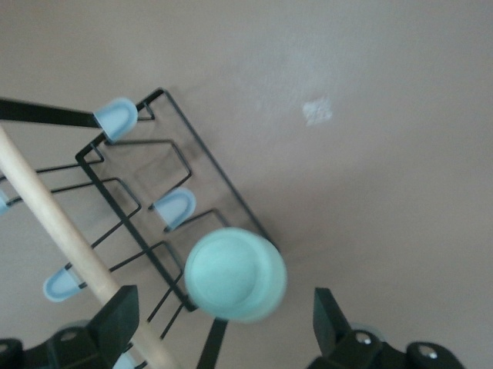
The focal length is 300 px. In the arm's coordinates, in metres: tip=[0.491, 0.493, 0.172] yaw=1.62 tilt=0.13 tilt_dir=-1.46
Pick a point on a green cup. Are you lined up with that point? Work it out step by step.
Green cup: at (235, 274)
Going straight down, the gripper lands at: (238, 269)
Offset right in the picture ≈ -0.002 m
Offset up in the picture ≈ -0.003 m
Picture right, in the arm's axes = (cos(yaw), sin(yaw)) = (cos(1.62), sin(1.62)) = (-0.049, 0.999)
Picture up, in the arm's axes = (-sin(yaw), cos(yaw)) = (-0.999, -0.049)
Move = offset right × picture right + offset up × picture up = -0.002 × (-0.049, 0.999) + (-0.003) × (-0.999, -0.049) = (0.003, -0.002) m
New position = tip + move = (0.491, 0.493) + (0.003, -0.002) = (0.494, 0.491) m
Length of the move = √(0.003² + (-0.002)²) = 0.004 m
Lined up (within 0.02 m)? 0.004 < 0.02, so yes
